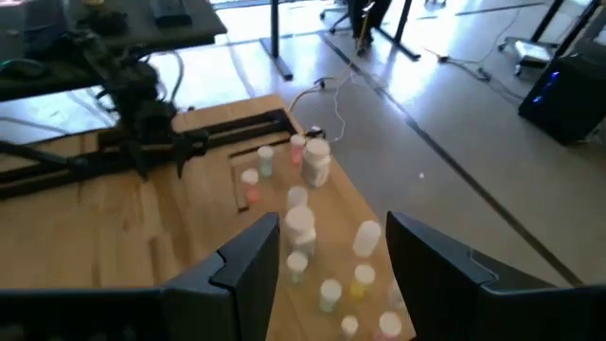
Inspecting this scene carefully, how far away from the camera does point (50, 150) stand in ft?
2.55

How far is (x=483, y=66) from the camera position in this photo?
2.97 m

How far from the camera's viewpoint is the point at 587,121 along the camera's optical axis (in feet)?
6.97

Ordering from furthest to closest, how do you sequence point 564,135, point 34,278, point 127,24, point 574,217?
point 564,135
point 574,217
point 127,24
point 34,278

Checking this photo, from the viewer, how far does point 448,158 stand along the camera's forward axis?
6.870ft

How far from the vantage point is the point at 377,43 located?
3.17 metres

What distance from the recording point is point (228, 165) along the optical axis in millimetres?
794

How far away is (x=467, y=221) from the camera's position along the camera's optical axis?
175.7cm

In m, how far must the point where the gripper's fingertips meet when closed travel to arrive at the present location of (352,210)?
0.44

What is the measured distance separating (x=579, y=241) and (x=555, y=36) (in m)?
2.63

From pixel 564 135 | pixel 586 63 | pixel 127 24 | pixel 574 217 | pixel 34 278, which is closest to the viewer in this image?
pixel 34 278

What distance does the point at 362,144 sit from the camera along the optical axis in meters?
2.14

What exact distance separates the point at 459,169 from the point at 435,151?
0.668 feet

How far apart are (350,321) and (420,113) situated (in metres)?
2.32

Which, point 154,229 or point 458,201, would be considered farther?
point 458,201

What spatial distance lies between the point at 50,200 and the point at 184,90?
1914mm

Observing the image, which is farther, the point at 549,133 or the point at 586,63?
the point at 549,133

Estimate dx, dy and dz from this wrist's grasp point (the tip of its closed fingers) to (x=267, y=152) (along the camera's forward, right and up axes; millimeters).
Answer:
(432, -84, 49)

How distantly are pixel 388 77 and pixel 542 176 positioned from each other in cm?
141.5

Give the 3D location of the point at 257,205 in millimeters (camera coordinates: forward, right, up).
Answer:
(538, -91, -61)

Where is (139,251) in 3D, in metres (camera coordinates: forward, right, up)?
(0.618, -0.345, -0.165)

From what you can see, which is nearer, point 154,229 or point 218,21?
point 154,229

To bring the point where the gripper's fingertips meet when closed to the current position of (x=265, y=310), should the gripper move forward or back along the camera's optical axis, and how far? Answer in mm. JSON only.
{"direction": "back", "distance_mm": 27}

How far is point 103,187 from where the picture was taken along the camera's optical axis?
0.72 metres

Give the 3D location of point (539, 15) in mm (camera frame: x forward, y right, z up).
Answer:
(3928, 2981, 2006)

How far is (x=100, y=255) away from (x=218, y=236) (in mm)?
229

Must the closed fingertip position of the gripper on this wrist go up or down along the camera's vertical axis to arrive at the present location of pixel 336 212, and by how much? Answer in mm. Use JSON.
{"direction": "down", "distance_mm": 55}
